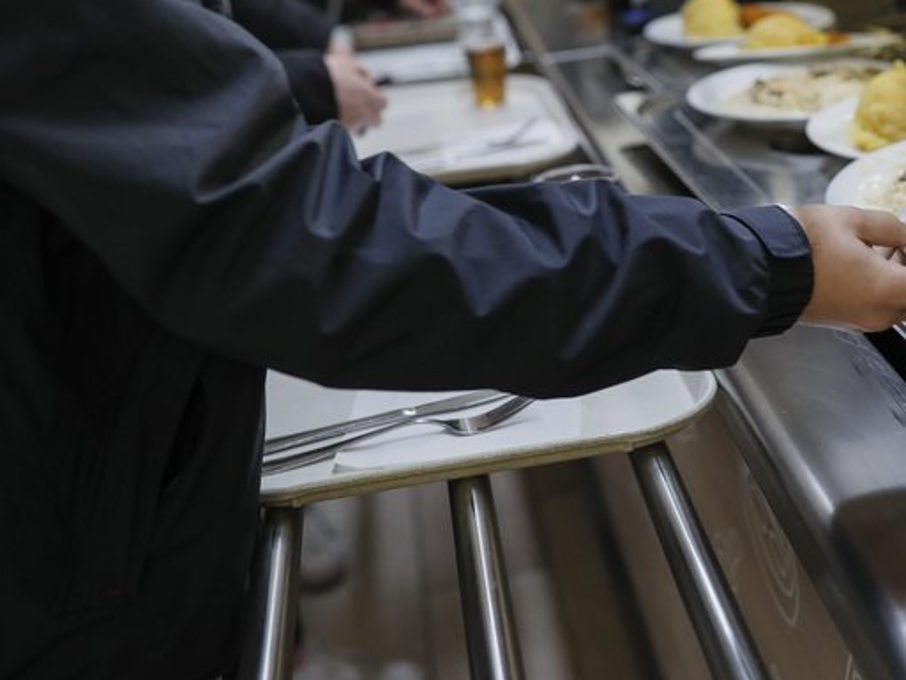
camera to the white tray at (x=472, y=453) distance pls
~1267mm
